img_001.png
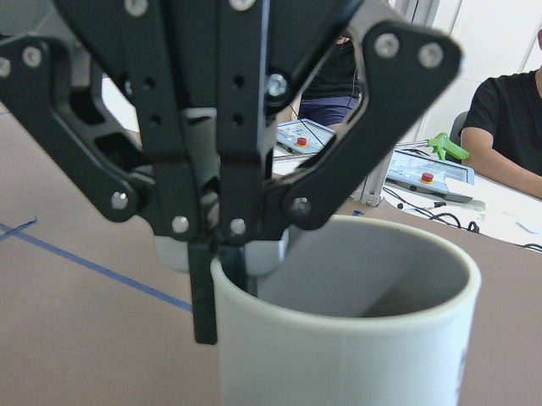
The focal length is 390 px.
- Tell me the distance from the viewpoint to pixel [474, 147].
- 124.6cm.
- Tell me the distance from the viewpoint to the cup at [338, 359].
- 10.4cm.
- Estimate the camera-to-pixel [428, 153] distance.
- 121.2cm.
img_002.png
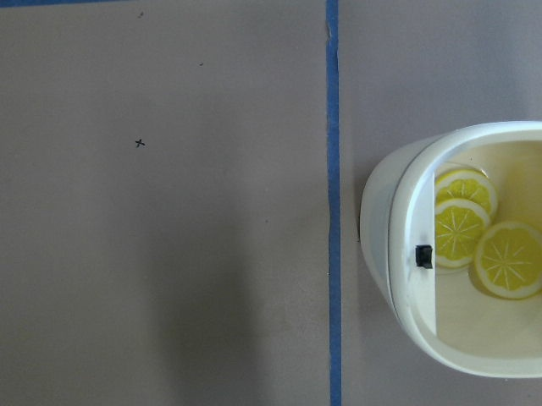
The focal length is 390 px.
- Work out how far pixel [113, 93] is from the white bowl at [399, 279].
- 27.6cm.
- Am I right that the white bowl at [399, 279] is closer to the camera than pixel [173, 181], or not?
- Yes.
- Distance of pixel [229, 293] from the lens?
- 34.8cm.
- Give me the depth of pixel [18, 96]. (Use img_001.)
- 11.1cm.
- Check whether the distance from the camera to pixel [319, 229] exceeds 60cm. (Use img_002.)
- No.
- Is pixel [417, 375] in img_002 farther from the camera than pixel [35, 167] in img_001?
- No.
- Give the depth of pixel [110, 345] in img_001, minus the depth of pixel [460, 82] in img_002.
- 6.1cm.
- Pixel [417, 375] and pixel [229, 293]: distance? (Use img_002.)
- 18.2cm.
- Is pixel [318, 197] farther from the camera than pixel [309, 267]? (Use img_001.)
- No.
